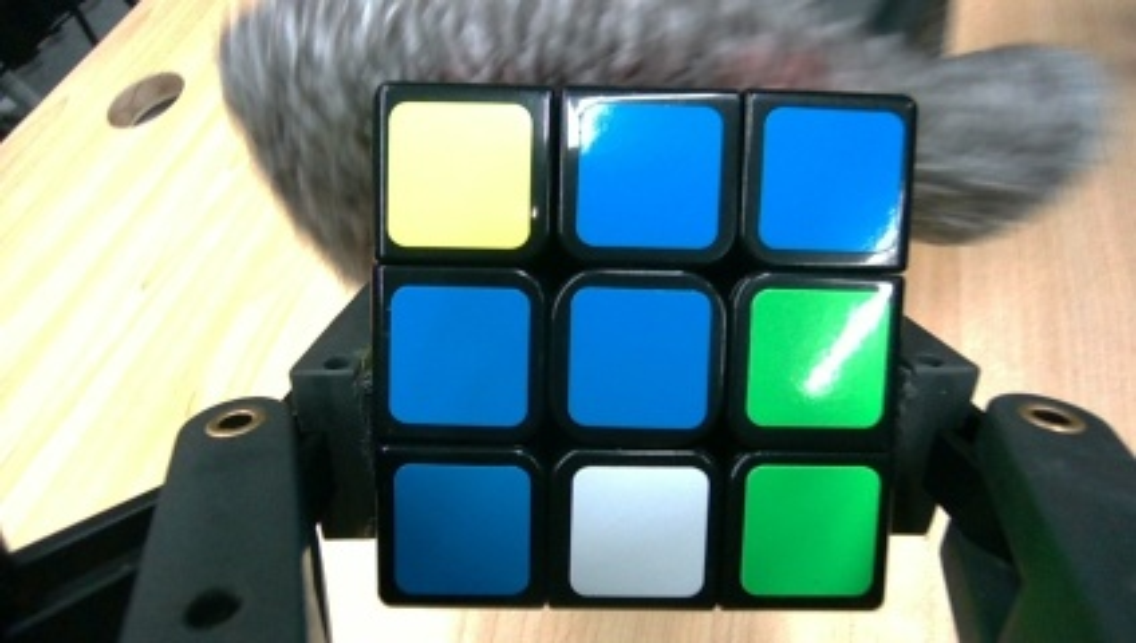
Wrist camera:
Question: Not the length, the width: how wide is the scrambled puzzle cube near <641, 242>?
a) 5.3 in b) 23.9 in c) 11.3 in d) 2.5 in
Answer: d) 2.5 in

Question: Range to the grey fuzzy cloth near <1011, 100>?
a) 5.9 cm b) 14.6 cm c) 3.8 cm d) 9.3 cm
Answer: d) 9.3 cm

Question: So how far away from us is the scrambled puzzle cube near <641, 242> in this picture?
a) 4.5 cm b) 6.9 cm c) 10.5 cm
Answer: b) 6.9 cm

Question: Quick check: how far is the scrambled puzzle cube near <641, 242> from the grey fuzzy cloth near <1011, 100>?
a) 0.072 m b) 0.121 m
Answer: a) 0.072 m

